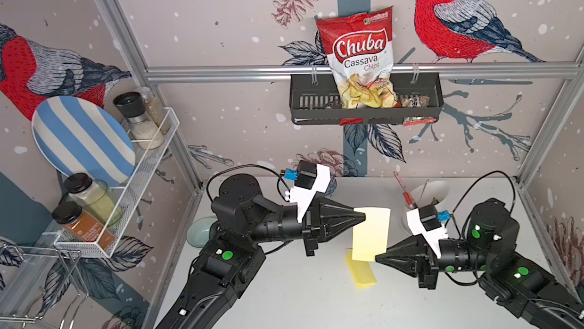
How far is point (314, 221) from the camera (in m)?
0.520
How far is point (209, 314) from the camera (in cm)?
54.5
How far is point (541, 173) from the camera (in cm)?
118.5
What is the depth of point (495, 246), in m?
0.530
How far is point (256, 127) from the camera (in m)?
1.124
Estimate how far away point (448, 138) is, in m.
1.182
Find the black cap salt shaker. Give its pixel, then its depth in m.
(148, 137), 0.847 m
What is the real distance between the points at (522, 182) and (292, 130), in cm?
85.1
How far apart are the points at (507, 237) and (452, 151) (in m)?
0.776
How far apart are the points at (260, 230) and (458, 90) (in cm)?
80.5
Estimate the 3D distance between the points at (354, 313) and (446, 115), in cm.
68.2
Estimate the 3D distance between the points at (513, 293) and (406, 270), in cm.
17.3
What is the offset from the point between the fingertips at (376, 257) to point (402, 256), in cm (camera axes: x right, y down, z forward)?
4.2, -0.5, -3.0
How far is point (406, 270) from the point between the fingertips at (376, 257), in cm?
5.9
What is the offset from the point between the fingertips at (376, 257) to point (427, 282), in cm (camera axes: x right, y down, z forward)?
8.5, 4.0, -3.1
